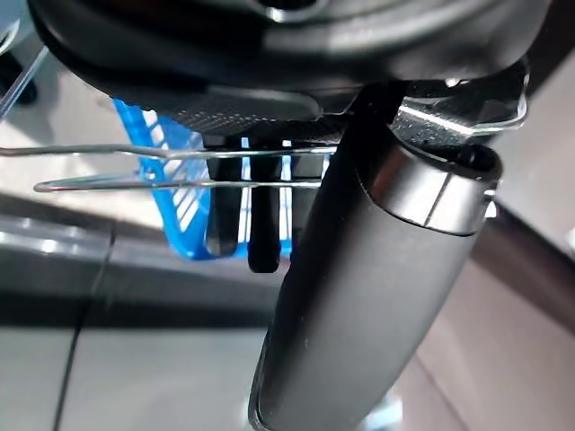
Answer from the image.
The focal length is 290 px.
Query: I need to know which of the point at (x=81, y=165) and the point at (x=517, y=255) is farther from the camera.
Result: The point at (x=517, y=255)
Query: Quick one: depth of the point at (x=45, y=131)?
Result: 0.565 m
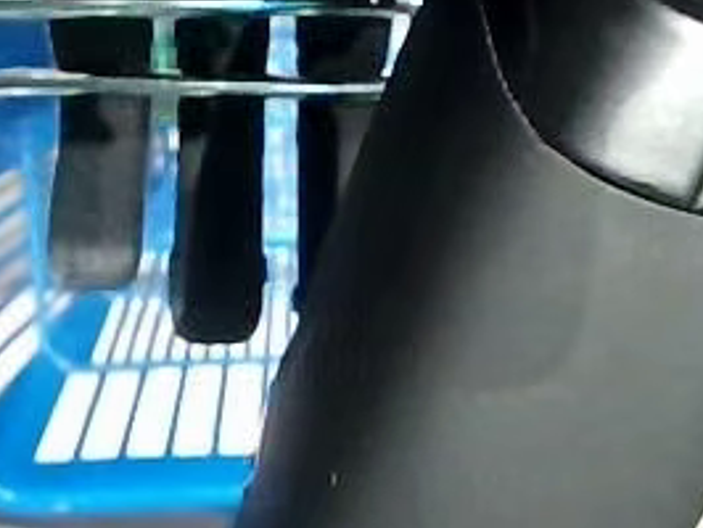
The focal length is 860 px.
Query: I need to know which of the point at (x=159, y=473) and the point at (x=461, y=389) is farther from the camera.
Result: The point at (x=159, y=473)
Query: Quick one: depth of the point at (x=529, y=289)?
Result: 0.068 m
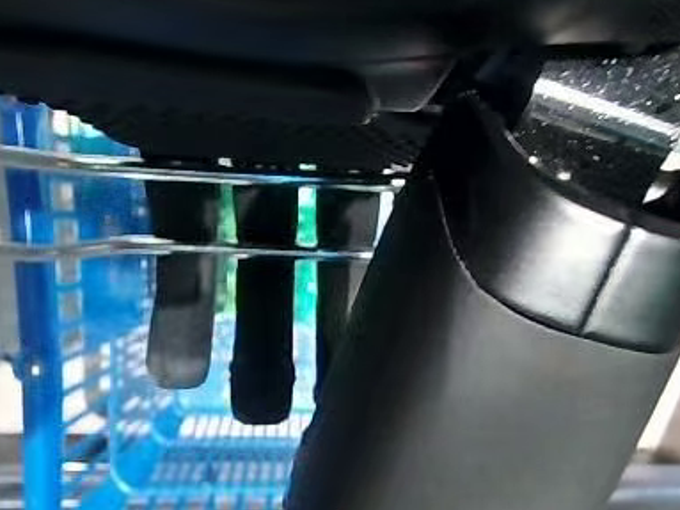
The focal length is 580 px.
Query: I need to know which of the point at (x=203, y=205) and the point at (x=572, y=393) is farther from the camera.
Result: The point at (x=203, y=205)
Query: Quick one: depth of the point at (x=183, y=313)?
Result: 0.158 m
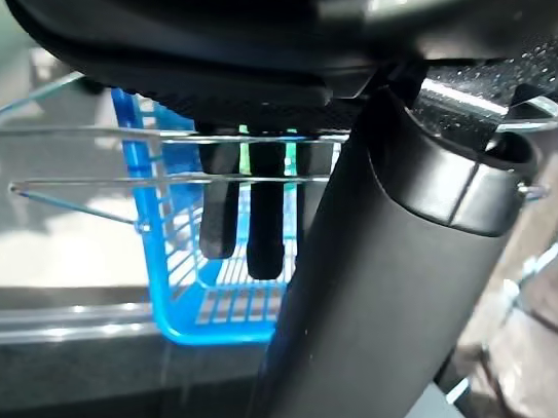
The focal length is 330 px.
Query: I need to know which of the point at (x=190, y=356) and the point at (x=216, y=168) is farther from the camera.
Result: The point at (x=190, y=356)
Query: Quick one: depth of the point at (x=443, y=406)?
Result: 0.883 m
